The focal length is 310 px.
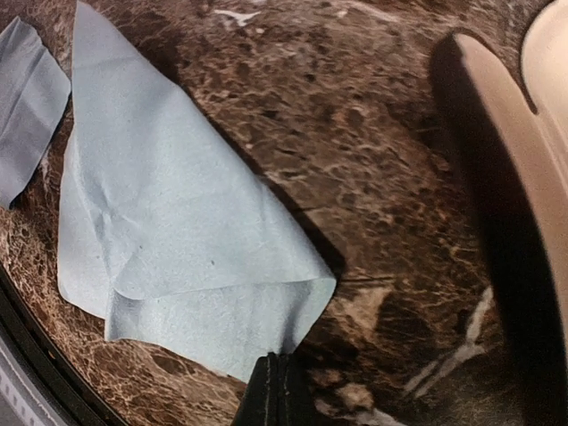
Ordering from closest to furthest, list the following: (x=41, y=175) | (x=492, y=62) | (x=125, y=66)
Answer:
(x=492, y=62), (x=125, y=66), (x=41, y=175)

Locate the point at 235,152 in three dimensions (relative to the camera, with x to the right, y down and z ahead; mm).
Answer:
(-15, -19, 96)

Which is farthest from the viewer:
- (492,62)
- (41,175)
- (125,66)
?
(41,175)

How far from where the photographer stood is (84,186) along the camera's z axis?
103 mm

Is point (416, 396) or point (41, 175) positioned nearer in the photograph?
point (416, 396)

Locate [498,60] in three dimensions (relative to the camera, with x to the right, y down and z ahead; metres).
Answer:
(0.072, -0.051, 0.076)

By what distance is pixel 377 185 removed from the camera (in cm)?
8.8

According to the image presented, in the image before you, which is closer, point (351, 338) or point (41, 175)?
point (351, 338)

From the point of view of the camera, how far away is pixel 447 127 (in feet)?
0.27

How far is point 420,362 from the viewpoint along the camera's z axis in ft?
0.28

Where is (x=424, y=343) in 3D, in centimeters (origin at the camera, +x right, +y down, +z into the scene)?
(4.6, 4.2, 8.6)

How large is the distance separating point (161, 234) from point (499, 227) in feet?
0.37

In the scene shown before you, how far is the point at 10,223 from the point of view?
12.5 cm

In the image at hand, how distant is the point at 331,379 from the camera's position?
93mm

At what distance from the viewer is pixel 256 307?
9.5 centimetres

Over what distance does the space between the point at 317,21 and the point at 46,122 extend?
0.430 feet

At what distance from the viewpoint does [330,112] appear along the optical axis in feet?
0.29

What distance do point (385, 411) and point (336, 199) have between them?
0.08m

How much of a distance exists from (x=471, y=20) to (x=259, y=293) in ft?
0.39

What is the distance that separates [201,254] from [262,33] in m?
0.08

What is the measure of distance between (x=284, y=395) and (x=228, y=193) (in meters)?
0.06

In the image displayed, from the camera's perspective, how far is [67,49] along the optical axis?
0.365 ft
